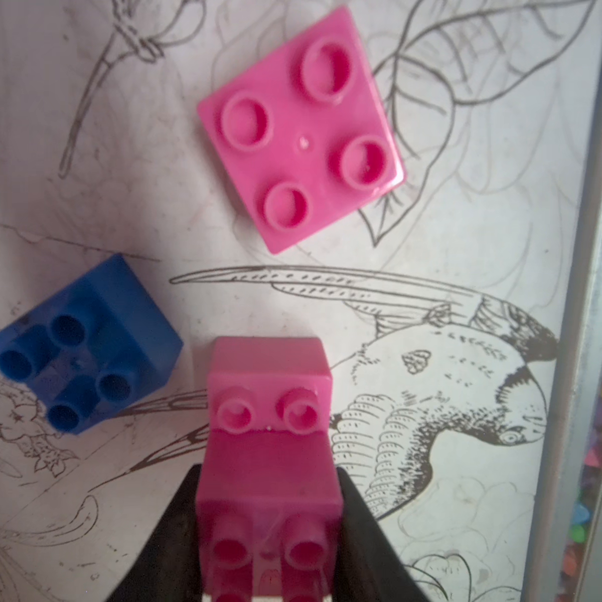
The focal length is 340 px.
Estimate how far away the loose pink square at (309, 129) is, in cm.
6.2
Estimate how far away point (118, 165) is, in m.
0.085
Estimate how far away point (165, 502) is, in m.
0.124
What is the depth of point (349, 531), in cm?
7.1
